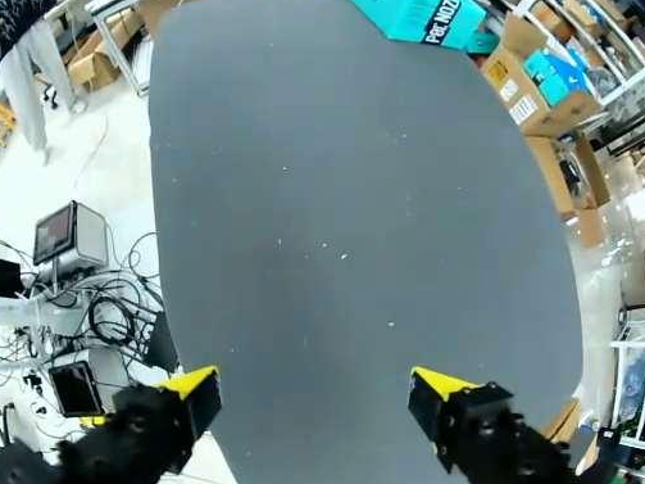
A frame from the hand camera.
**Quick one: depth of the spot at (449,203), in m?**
About 0.348 m

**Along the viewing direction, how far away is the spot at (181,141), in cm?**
About 32.2 cm

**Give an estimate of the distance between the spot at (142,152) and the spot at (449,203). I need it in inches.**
About 49.6 in

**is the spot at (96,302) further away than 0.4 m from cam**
Yes

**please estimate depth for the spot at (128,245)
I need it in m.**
About 0.892 m

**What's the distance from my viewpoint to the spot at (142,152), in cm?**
About 100.5 cm

